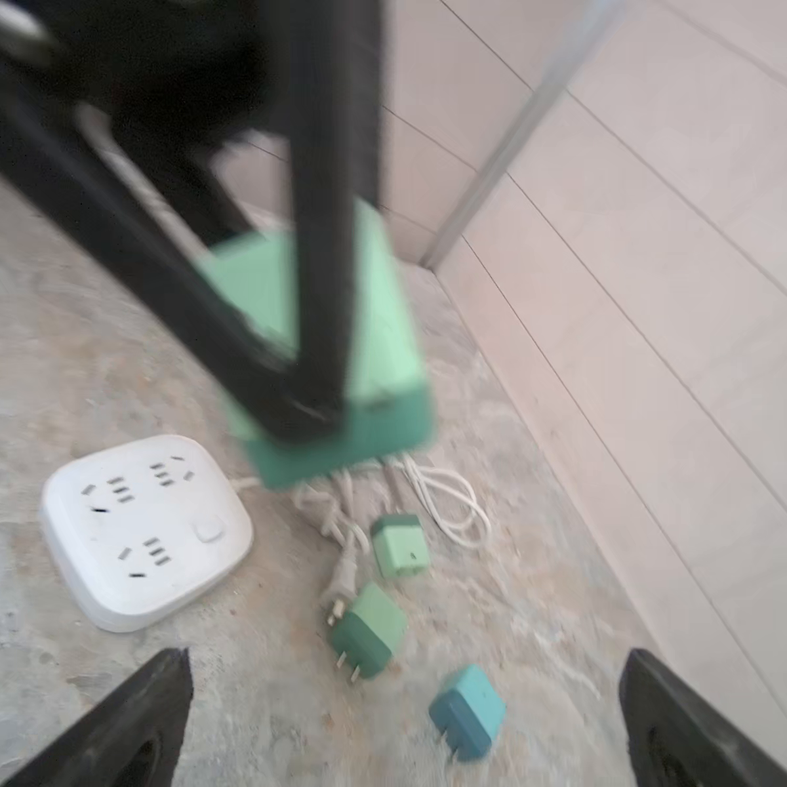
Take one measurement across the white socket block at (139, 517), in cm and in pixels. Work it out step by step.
True span: about 10.1 cm
Edge pixels: (102, 450), (187, 603)
Span in the image = sqrt((187 - 102)^2 + (603 - 450)^2) = 175 px
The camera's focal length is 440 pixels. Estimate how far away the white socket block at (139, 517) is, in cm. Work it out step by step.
Distance = focal length * true span / span in the image = 440 * 10.1 / 175 = 25.4 cm
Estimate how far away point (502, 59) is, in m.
0.655
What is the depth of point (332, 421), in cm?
8.4
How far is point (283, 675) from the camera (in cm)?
28.3
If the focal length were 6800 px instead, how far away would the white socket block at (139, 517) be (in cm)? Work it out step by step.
Distance = focal length * true span / span in the image = 6800 * 10.1 / 175 = 392.5 cm
